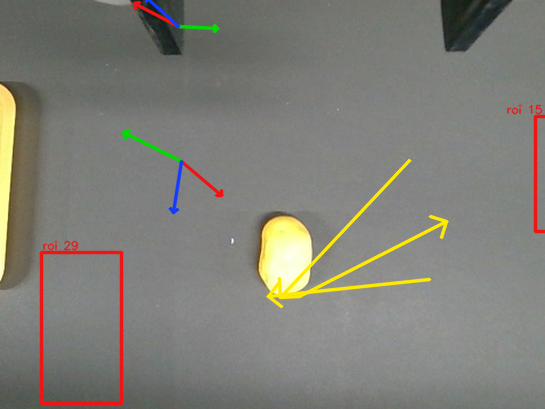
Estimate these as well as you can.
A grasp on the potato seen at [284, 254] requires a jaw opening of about 6 centimeters.
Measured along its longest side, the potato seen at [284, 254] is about 9 centimeters.
